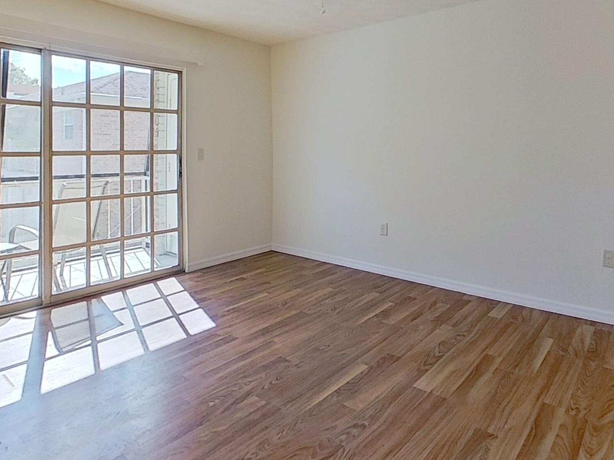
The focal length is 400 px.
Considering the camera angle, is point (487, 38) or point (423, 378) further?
point (487, 38)

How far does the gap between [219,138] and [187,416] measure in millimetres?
3074

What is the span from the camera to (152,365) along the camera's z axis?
2.53 metres

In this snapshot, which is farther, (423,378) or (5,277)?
(5,277)

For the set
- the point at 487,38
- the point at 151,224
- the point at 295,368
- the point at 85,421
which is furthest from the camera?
the point at 151,224

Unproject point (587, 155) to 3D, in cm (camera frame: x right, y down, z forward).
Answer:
(209, -56, 281)

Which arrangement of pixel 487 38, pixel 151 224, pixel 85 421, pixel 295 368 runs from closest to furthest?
pixel 85 421 < pixel 295 368 < pixel 487 38 < pixel 151 224

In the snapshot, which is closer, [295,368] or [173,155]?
[295,368]

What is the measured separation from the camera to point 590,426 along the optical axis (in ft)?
6.13

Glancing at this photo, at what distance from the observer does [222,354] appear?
2631 millimetres

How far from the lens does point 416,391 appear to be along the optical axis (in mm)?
2183

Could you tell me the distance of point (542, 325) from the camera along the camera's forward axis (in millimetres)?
2913

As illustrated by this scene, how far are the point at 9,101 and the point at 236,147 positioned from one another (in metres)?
2.09

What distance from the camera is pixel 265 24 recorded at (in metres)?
3.88

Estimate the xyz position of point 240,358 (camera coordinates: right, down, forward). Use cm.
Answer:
(-39, 76, 256)

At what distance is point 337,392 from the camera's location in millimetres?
2193

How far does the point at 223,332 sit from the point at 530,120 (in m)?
2.82

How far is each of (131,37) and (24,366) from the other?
2707 millimetres

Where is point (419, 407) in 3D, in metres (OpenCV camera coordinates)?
(0.56, 0.86, 2.05)

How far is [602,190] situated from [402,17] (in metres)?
2.27

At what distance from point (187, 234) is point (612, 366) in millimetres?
3662

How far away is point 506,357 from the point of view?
2.49 metres

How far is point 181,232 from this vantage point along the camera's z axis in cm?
431
